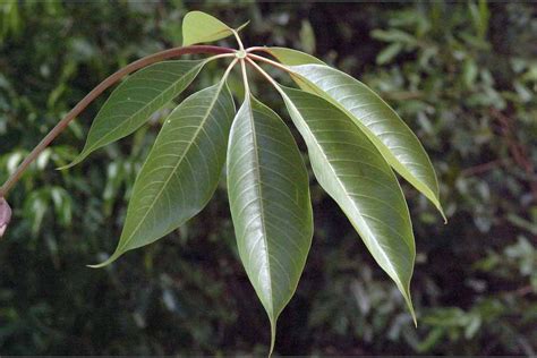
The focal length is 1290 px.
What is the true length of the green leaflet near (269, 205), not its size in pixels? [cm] Looks like 15.0 centimeters.
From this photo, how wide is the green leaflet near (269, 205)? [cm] It measures about 4.7 centimeters.
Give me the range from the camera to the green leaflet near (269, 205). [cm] Approximately 77.4 centimeters.
